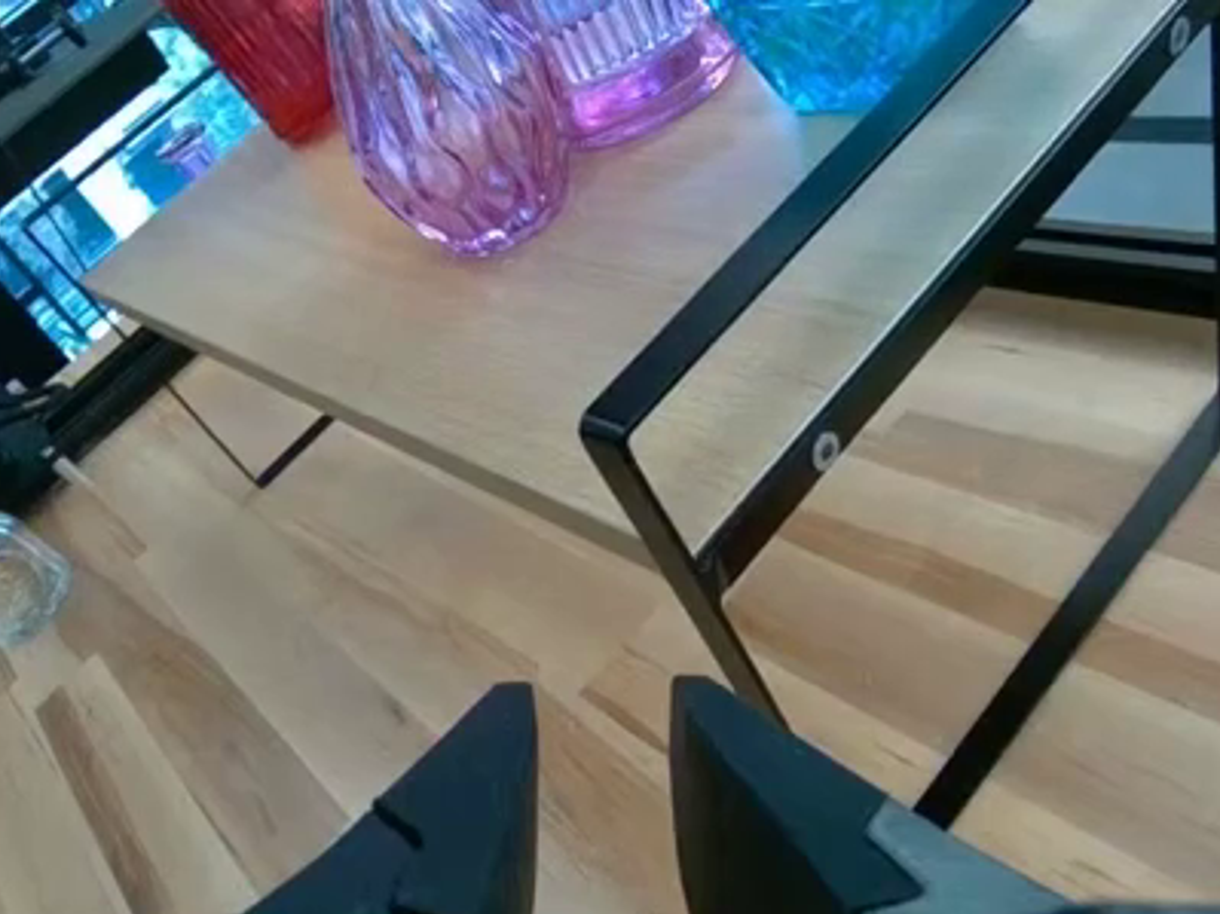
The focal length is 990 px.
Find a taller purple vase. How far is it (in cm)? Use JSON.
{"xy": [444, 81], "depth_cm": 24.5}
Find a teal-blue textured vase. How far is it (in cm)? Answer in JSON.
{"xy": [833, 50], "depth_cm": 22.8}
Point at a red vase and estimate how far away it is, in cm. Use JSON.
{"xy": [261, 59], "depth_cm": 42.8}
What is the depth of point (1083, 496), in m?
0.31
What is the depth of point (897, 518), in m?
0.34
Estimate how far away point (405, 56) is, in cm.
24.4
